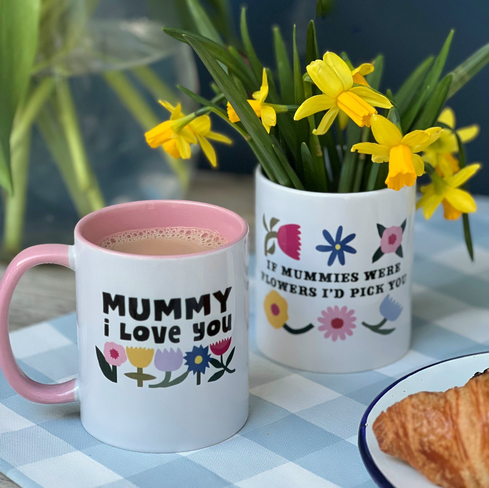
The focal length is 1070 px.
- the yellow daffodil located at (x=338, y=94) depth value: 20 in
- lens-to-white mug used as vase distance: 23 in
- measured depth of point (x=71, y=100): 29 in
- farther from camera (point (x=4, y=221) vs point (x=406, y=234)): point (x=4, y=221)
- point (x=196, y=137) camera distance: 23 in
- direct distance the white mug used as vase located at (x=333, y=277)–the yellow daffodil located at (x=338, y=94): 4 in
